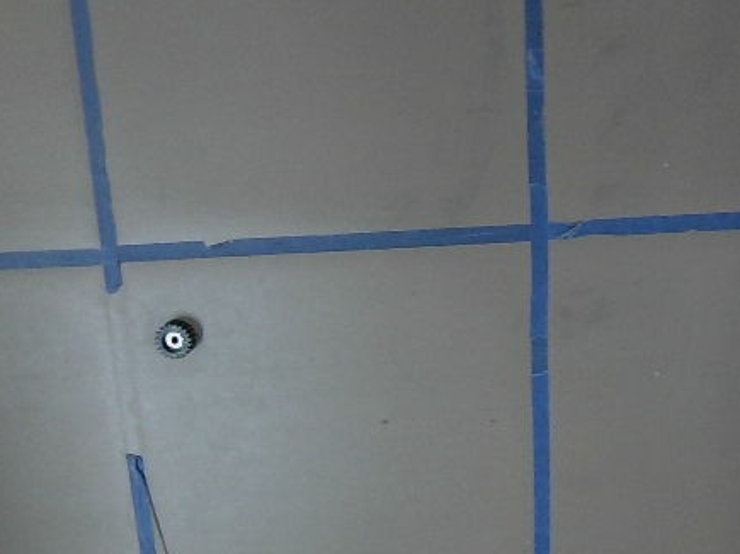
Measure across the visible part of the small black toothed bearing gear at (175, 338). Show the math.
Physical span ≈ 2.6 cm
Opposite edges: (162, 352), (194, 320)
Apparent span = √((194 - 162)² + (352 - 320)²) = 45 px
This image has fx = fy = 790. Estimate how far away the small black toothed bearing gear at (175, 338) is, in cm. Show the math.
Depth = focal length × physical span / apparent span = 790 × 2.6 / 45 = 45.6 cm
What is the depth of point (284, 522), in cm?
49.1
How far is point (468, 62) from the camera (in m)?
0.429
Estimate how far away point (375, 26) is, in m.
0.425
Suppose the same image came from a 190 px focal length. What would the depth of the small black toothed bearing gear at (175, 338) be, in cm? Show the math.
Depth = focal length × physical span / apparent span = 190 × 2.6 / 45 = 11.0 cm
